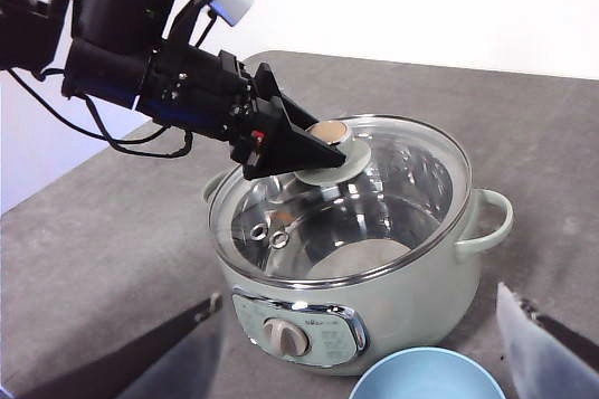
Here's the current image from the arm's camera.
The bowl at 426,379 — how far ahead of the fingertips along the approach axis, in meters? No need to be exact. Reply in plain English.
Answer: For the fingertips to be even with the bowl at 426,379, the arm must advance 0.22 m.
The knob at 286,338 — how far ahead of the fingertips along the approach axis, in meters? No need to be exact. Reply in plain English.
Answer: For the fingertips to be even with the knob at 286,338, the arm must advance 0.22 m.
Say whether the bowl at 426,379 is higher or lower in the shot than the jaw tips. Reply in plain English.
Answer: In the shot, the bowl at 426,379 appears lower than the jaw tips.
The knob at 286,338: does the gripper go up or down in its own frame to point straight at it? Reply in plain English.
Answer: For pointing at the knob at 286,338, the required vertical shift in gripper coordinates is down.
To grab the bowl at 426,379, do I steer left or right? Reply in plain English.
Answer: In the photo, the bowl at 426,379 is found to the right of the gripper.
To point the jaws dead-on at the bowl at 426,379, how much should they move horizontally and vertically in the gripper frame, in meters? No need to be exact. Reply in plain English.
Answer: Aligning the claw with the bowl at 426,379 in the gripper frame takes 0.05 m right and 0.21 m down.
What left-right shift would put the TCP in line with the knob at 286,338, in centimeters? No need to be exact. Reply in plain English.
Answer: Compared with the fingertips, the knob at 286,338 sits off to the side by 6 cm left.
